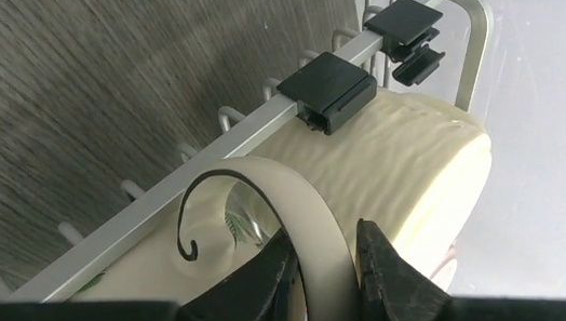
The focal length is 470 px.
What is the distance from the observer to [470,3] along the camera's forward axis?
22.9cm

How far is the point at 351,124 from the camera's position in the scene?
192 millimetres

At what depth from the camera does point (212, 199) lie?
16.4 centimetres

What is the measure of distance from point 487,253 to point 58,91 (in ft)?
1.573

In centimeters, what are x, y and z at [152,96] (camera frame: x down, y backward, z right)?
(-2.9, -22.0, -5.8)

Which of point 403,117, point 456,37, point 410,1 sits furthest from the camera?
point 456,37

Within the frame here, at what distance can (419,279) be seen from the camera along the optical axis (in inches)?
3.62

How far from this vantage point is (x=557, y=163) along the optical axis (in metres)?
0.328

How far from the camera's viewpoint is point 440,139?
0.593 feet

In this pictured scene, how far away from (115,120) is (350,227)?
11.2cm

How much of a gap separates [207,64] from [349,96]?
8.5cm

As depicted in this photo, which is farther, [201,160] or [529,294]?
[529,294]

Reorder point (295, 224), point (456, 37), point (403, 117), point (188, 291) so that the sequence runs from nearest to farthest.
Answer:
point (295, 224), point (188, 291), point (403, 117), point (456, 37)

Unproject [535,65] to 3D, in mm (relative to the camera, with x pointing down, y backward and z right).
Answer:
(-60, -279, 159)

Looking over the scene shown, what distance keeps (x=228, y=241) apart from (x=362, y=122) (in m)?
0.073

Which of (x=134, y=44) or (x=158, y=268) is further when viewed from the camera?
(x=134, y=44)

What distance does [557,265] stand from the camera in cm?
42.8

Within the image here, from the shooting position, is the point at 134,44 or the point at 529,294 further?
the point at 529,294

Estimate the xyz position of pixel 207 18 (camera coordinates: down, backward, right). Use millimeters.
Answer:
(-65, -222, -34)

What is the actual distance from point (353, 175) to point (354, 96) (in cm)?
3.1

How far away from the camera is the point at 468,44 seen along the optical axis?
24.2 cm

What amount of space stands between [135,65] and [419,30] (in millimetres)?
125

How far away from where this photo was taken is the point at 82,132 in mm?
202
